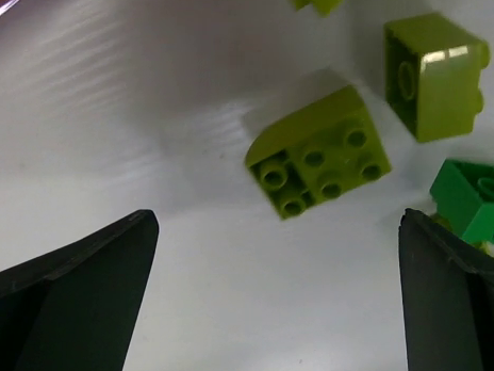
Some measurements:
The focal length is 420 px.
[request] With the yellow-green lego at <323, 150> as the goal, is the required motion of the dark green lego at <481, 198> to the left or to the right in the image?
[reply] Left
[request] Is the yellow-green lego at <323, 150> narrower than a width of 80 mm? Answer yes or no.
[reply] Yes
